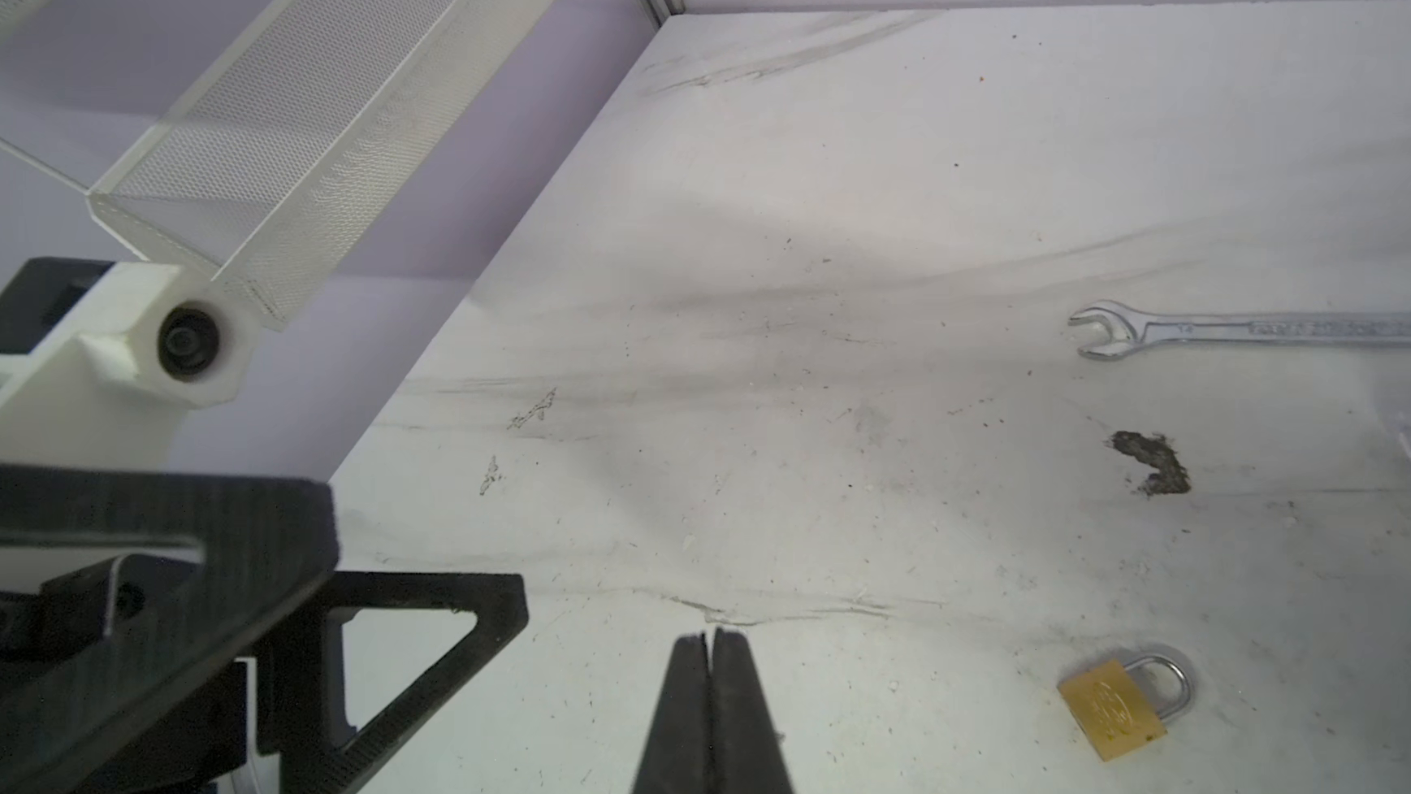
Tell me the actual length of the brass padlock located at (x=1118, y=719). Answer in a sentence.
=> Along its longest axis, the brass padlock located at (x=1118, y=719) measures 4.5 cm.
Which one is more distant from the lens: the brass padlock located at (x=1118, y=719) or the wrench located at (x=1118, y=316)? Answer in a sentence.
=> In this photo, of the brass padlock located at (x=1118, y=719) and the wrench located at (x=1118, y=316), the more distant one is the wrench.
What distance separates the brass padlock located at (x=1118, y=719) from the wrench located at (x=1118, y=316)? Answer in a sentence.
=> Between the brass padlock located at (x=1118, y=719) and the wrench located at (x=1118, y=316), the distance is 16.5 cm.
